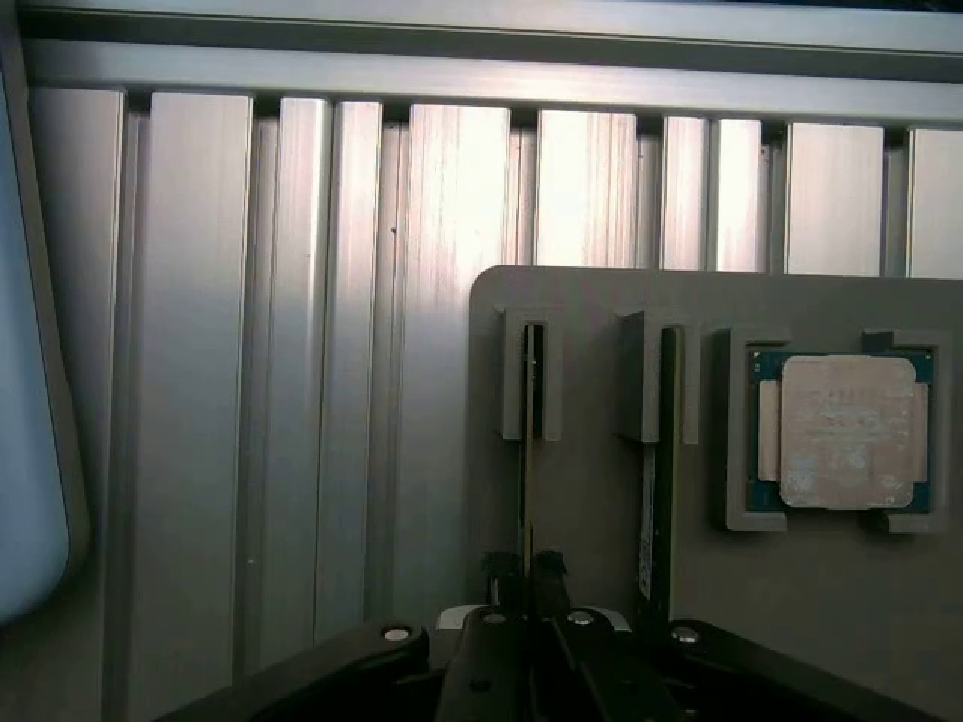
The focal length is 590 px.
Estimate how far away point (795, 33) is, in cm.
18.7
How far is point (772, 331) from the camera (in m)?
0.167
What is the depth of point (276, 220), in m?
0.183
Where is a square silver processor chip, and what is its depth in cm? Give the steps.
Location: (853, 409)
Edge pixels: (853, 355), (853, 509)
Span in the image = 509 - 355 = 154 px
Real span ≈ 4.3 cm
Depth = focal length · real span / span in the image = 590 · 4.3 / 154 = 16.5 cm
